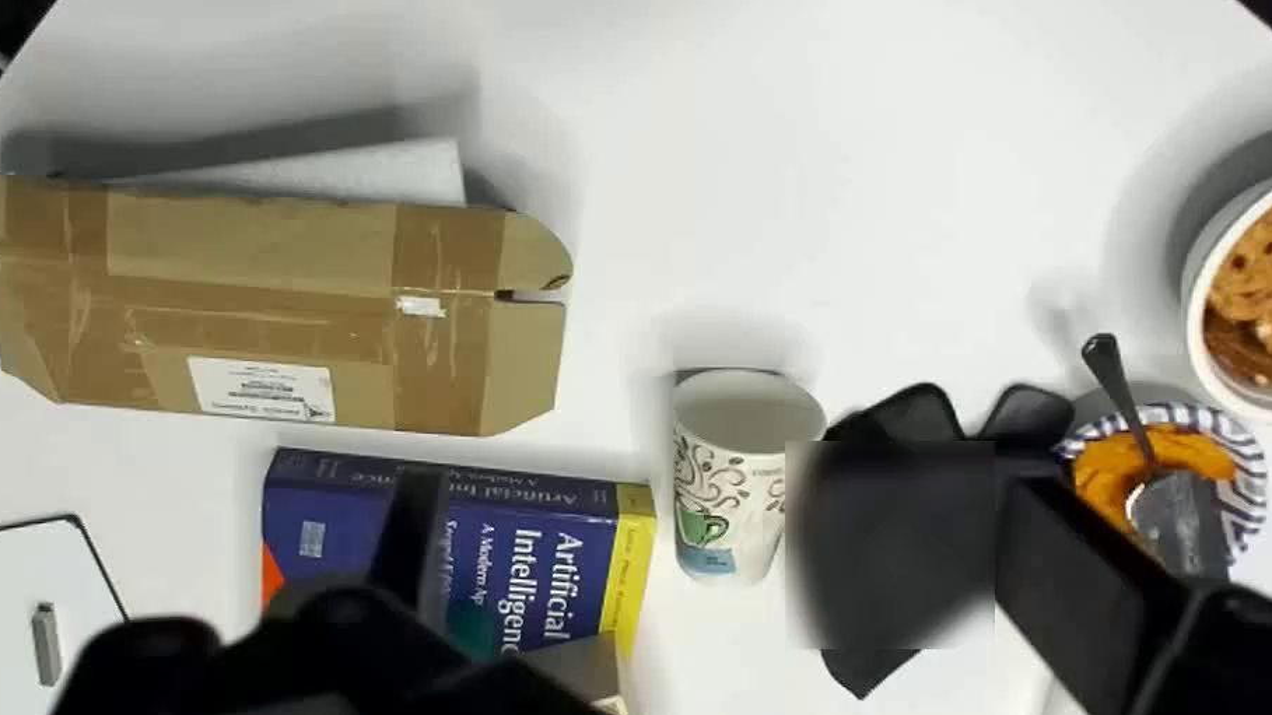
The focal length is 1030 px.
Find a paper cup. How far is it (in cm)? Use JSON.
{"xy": [743, 410], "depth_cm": 60.2}
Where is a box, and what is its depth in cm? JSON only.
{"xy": [177, 301], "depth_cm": 51.8}
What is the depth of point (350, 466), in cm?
65.0
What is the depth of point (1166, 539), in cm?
62.4
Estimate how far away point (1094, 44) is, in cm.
54.4
